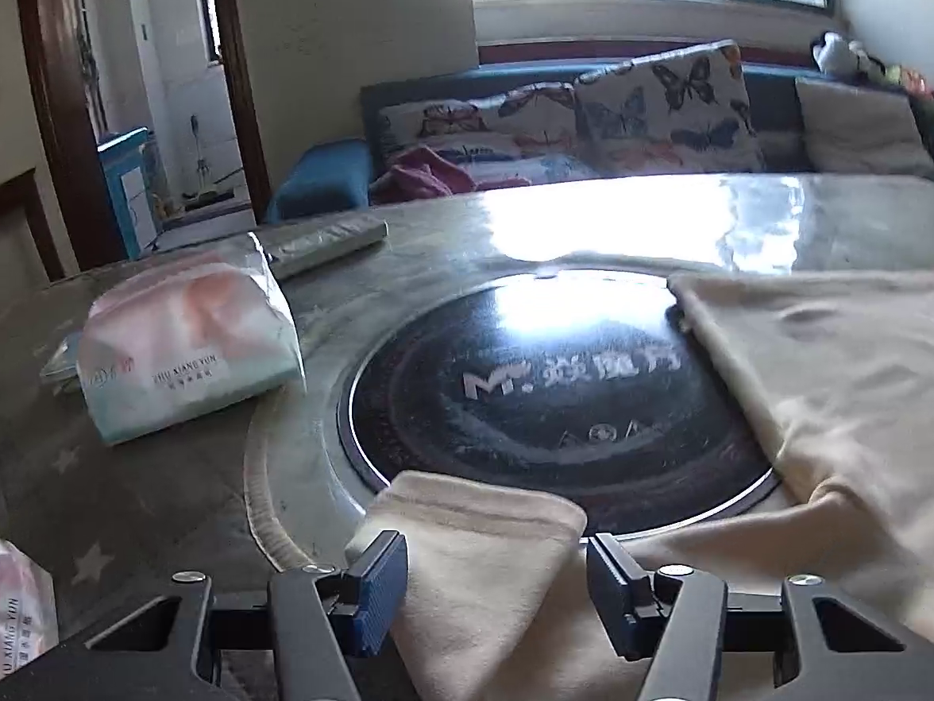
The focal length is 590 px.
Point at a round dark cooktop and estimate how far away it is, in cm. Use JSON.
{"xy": [572, 385], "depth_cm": 28.3}
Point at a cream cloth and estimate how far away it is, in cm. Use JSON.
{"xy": [912, 404], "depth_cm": 23.4}
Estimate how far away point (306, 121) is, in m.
1.713
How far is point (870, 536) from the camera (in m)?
0.170
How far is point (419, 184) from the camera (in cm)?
137.4
